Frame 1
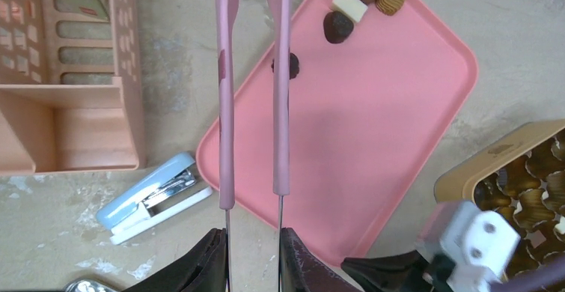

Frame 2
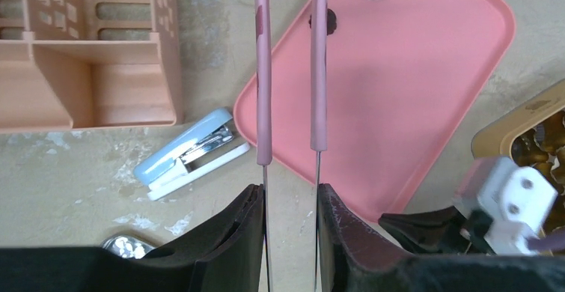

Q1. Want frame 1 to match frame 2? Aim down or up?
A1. Down

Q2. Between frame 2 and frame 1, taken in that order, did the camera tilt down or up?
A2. Up

